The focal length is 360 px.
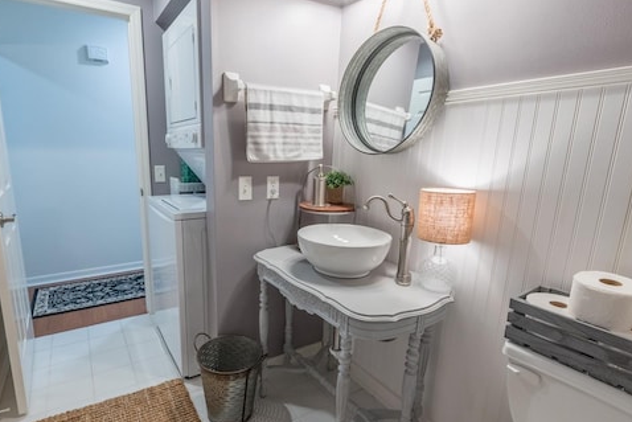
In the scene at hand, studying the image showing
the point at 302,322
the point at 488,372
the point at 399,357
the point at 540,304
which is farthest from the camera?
the point at 302,322

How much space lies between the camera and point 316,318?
225 cm

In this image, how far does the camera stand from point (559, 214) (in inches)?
48.0

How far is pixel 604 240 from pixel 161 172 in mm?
2353

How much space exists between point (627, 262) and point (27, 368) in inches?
101

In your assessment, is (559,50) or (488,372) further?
(488,372)

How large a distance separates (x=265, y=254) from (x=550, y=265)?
1139 mm

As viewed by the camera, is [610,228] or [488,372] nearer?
[610,228]

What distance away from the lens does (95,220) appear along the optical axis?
331cm

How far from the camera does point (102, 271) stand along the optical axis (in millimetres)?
3395

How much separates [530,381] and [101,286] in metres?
3.33

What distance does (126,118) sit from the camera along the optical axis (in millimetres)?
3319

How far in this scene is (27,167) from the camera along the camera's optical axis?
9.55 ft

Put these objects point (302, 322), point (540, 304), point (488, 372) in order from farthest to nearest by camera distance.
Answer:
1. point (302, 322)
2. point (488, 372)
3. point (540, 304)

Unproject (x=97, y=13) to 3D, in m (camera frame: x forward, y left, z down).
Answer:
(2.12, 1.35, -1.21)

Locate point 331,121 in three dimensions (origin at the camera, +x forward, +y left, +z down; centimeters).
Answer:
(202, -7, -49)

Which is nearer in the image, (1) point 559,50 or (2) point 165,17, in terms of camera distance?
(1) point 559,50

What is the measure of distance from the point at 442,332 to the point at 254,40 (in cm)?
156

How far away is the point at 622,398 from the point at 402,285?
69cm

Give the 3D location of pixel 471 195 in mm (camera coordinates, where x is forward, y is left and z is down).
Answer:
(1339, -534, -52)

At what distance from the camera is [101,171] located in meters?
3.26

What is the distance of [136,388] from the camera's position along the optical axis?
186cm

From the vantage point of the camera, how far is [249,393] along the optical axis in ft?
5.38
